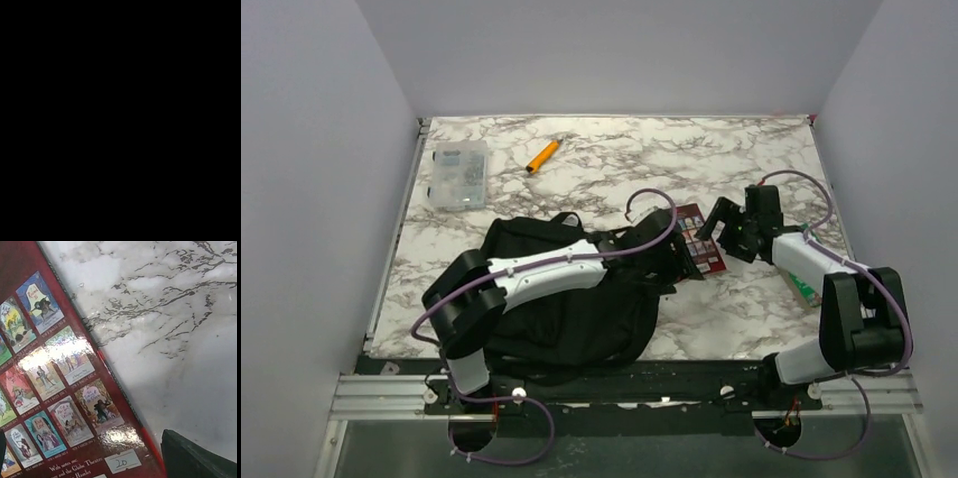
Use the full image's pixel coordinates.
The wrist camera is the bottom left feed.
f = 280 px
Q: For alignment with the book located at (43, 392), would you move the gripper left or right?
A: Left.
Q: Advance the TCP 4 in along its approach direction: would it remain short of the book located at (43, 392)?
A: No.
